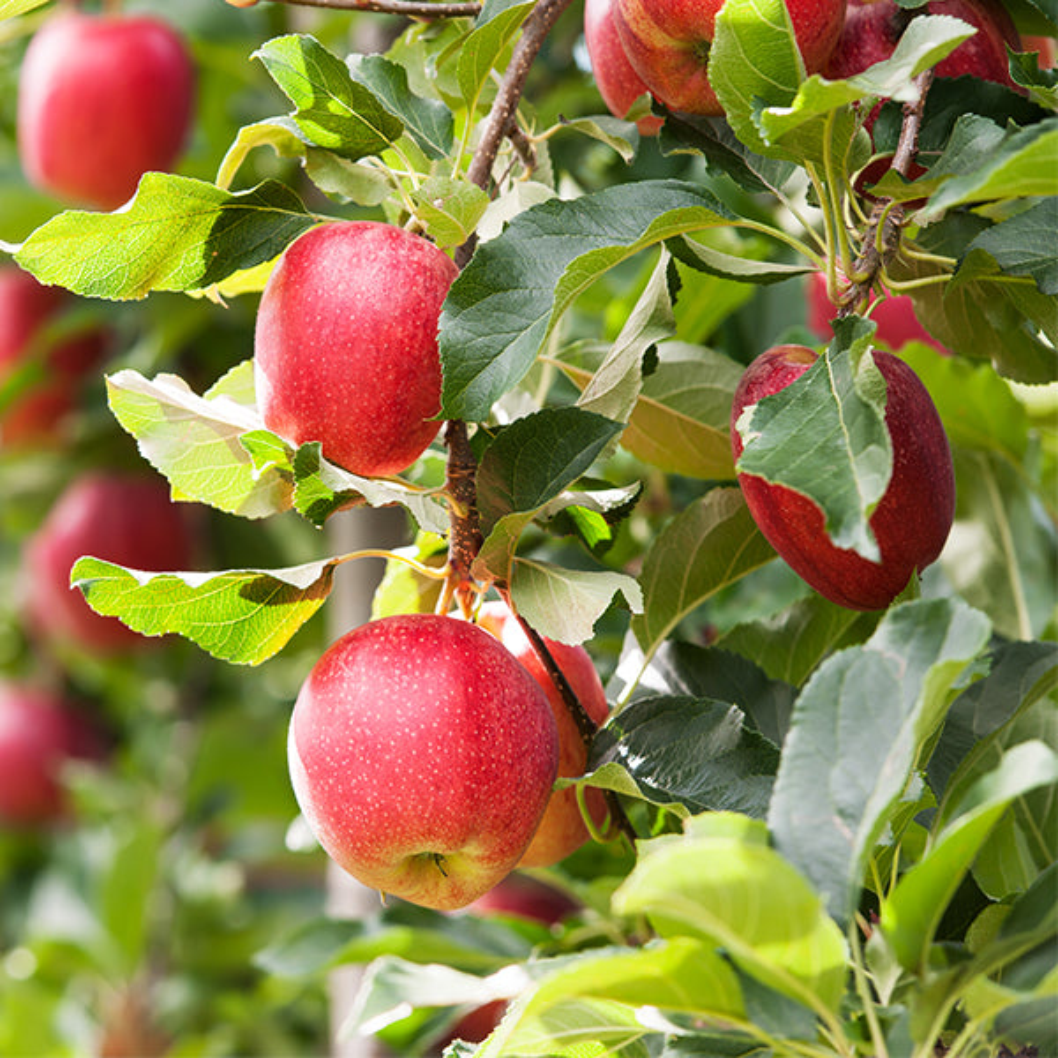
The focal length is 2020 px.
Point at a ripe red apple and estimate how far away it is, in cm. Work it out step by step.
Location: (424, 759)
Opposite edges: (392, 618), (455, 907)
Span in pixels = sqrt((455 - 392)**2 + (907 - 618)**2) = 296 px
Real span ~ 8.2 cm
Depth = focal length * real span / span in pixels = 2020 * 8.2 / 296 = 56.0 cm
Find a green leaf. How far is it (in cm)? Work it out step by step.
Location: (864, 741)
Opposite edges: (801, 868), (938, 600)
Span in pixels = sqrt((938 - 801)**2 + (868 - 600)**2) = 301 px
Real span ~ 7.1 cm
Depth = focal length * real span / span in pixels = 2020 * 7.1 / 301 = 47.6 cm
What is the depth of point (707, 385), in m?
0.668
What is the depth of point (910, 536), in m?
0.557
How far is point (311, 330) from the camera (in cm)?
56.3
